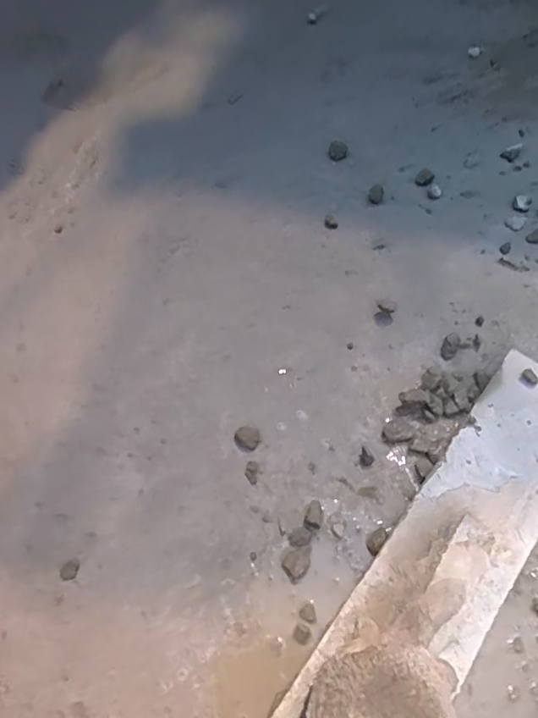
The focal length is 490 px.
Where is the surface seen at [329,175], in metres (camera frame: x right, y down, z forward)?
(0.098, -0.298, 0.799)

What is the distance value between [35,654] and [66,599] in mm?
52

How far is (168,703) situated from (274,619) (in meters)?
0.12

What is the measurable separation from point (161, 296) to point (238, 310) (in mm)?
111

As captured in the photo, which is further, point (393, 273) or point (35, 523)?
point (393, 273)

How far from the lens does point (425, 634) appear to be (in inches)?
15.17

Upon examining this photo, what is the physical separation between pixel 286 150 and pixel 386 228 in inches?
9.62

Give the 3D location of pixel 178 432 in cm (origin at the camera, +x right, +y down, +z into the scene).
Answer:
(-10.7, 8.7, 58.3)

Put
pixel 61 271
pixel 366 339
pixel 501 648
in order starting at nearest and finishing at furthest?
pixel 501 648, pixel 366 339, pixel 61 271

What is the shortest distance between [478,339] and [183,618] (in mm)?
469

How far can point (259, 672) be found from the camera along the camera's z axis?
45.9 centimetres

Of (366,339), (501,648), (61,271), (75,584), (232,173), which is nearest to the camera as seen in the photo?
(501,648)

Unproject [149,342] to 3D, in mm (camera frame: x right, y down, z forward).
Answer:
(-157, -22, 643)

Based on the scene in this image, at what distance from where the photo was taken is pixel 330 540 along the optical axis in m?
0.51

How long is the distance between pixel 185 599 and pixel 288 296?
0.39m

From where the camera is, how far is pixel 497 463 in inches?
20.62

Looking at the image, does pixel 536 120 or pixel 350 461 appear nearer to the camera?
pixel 350 461

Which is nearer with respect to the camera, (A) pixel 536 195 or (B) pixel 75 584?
(B) pixel 75 584

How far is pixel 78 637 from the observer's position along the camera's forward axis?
0.48 m

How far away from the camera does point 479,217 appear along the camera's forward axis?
28.72 inches

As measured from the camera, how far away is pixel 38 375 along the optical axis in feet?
2.11

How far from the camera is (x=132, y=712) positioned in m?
0.45

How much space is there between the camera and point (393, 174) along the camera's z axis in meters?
0.78
